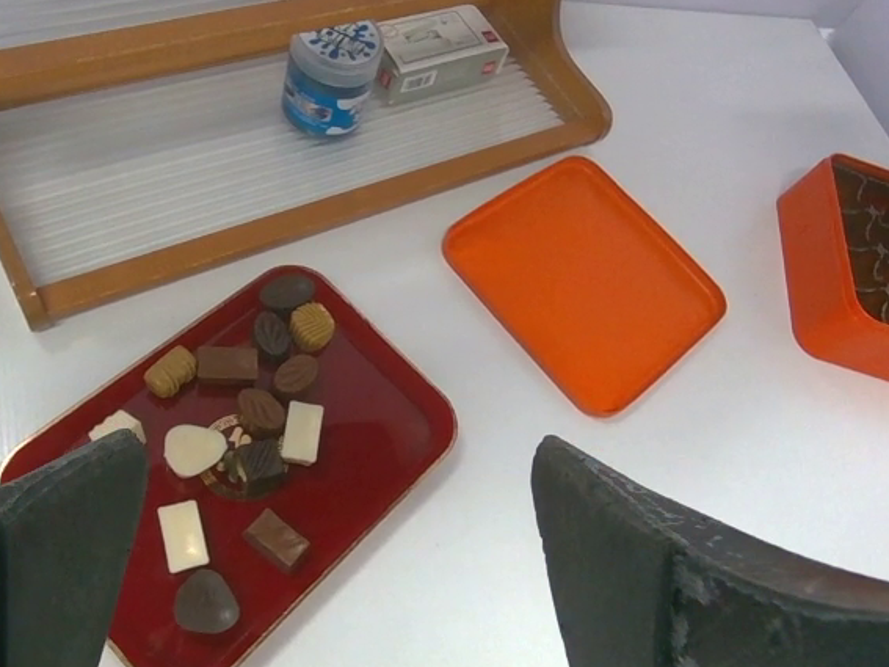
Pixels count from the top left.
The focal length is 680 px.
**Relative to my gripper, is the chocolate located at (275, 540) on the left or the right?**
Left, judging by the image.

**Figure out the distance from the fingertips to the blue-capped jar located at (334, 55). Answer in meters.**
0.384 meters away.

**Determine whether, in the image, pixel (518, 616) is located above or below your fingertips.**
Pixel (518, 616) appears below the fingertips in the image.

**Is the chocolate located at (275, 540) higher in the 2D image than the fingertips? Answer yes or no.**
No.

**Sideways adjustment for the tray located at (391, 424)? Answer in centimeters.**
Best guess: 2.3 centimeters to the right.

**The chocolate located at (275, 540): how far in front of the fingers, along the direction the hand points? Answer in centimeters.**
8.2 centimeters or so.

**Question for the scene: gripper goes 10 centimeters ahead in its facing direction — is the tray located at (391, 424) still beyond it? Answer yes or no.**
Yes.

